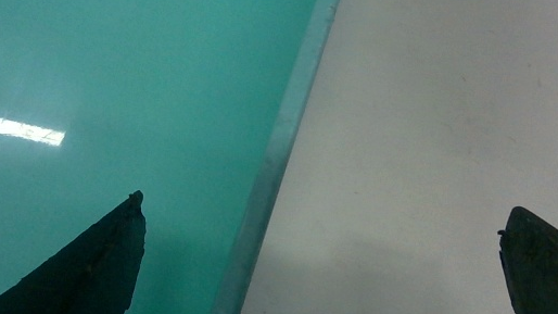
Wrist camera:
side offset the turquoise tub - 75 mm to the left
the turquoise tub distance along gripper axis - 105 mm
